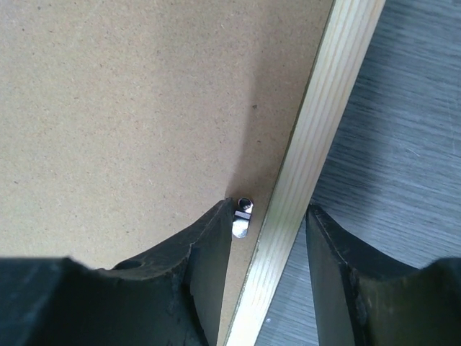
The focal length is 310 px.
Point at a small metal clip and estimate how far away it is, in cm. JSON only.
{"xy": [244, 207], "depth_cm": 15.5}
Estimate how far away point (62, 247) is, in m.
0.195
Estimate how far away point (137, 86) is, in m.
0.145
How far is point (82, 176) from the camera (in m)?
0.171
